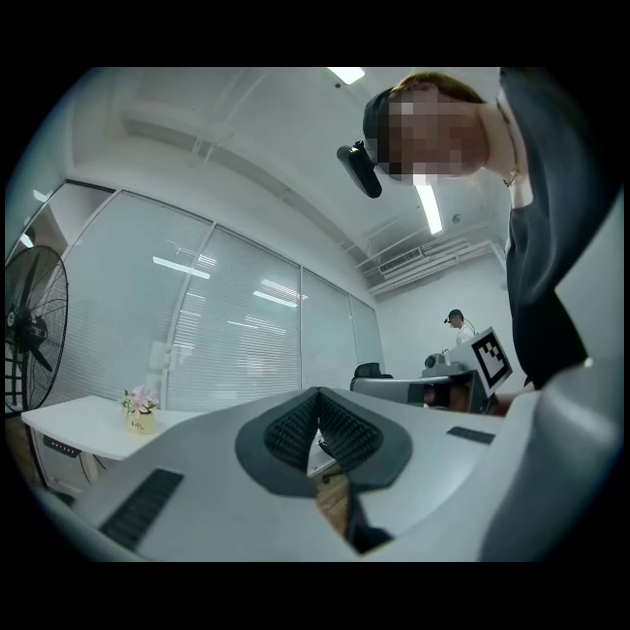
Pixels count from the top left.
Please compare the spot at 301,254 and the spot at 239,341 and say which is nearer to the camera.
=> the spot at 239,341
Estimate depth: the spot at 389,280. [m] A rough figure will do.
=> approximately 2.5m
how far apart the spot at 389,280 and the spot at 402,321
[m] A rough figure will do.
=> approximately 0.8m
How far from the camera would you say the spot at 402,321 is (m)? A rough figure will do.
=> approximately 2.5m
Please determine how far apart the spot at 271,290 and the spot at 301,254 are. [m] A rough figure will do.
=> approximately 0.7m
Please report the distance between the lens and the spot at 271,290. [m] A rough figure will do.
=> approximately 1.3m
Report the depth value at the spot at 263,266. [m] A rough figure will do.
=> approximately 1.3m
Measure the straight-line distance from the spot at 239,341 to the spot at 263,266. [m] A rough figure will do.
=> approximately 0.7m
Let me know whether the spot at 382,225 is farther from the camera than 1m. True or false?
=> true
